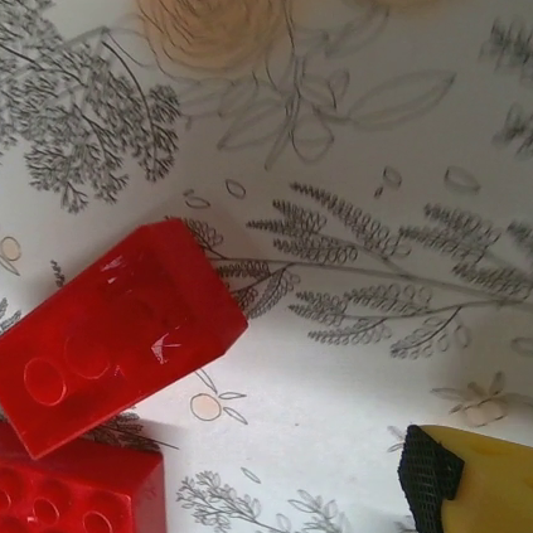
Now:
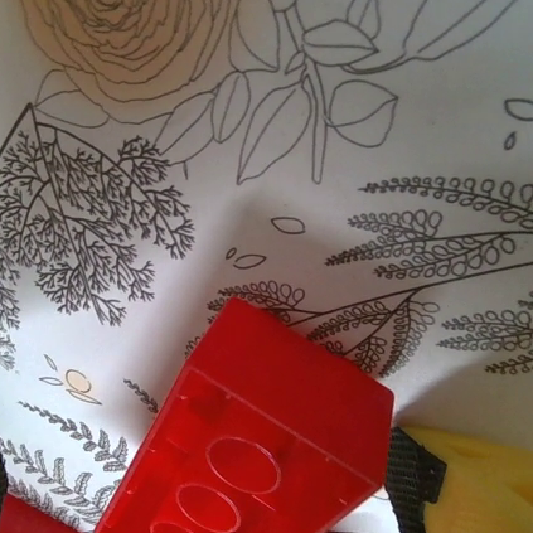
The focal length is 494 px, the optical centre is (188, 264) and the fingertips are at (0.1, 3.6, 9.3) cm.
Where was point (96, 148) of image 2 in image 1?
[135, 79]
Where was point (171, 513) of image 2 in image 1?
[54, 354]
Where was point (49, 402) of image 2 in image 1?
out of view
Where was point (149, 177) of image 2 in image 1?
[161, 116]
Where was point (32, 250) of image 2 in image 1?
[39, 128]
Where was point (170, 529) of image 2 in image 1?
[43, 369]
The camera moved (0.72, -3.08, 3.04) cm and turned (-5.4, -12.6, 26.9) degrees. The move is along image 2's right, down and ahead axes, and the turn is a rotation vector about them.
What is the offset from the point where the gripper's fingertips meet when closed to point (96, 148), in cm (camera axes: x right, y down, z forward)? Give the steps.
Same point in image 1: (135, 79)
Lens distortion: small
With the camera's turn undone = (135, 79) rotated by (5.4, 12.6, -26.9) degrees = (150, 50)
Shift in y = 50 - 148 = -98 px
Pixels from centre = 50 - 264 = -214 px
Depth = (focal length * move down - pixels from centre * move ahead) / shift = (494 * (-3.08) - (-214) * 3.04) / (-98) = (-1521.52 - (-650.56)) / (-98) = -870.96 / (-98) = 8.9 cm
Right of the camera = (x - centre x) * depth / focal length = (96 - 188) * 8.9 / 494 = -1.7 cm
Down from the camera = (y - centre y) * depth / focal length = (148 - 264) * 8.9 / 494 = -2.1 cm
Offset = (right, down, depth) - fingertips = (-1.7, -2.1, 8.9) - (0.1, 3.6, 9.3) = (-1.8, -5.7, -0.4) cm
Between the fingers? no
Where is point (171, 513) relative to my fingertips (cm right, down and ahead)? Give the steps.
Same point in image 1: (54, 354)
Lens distortion: small
With the camera's turn undone = (54, 354) rotated by (5.4, 12.6, -26.9) degrees = (205, 330)
Shift in y = 330 - 513 = -183 px
Pixels from centre = 330 - 264 = 66 px
Depth = (focal length * move down - pixels from centre * move ahead) / shift = (494 * (-3.08) - 66 * 3.04) / (-183) = (-1521.52 - 200.64) / (-183) = -1722.16 / (-183) = 9.4 cm
Right of the camera = (x - centre x) * depth / focal length = (171 - 188) * 9.4 / 494 = -0.3 cm
Down from the camera = (y - centre y) * depth / focal length = (513 - 264) * 9.4 / 494 = 4.7 cm
Offset = (right, down, depth) - fingertips = (-0.3, 4.7, 9.4) - (0.1, 3.6, 9.3) = (-0.4, 1.1, 0.1) cm
Between the fingers? maybe
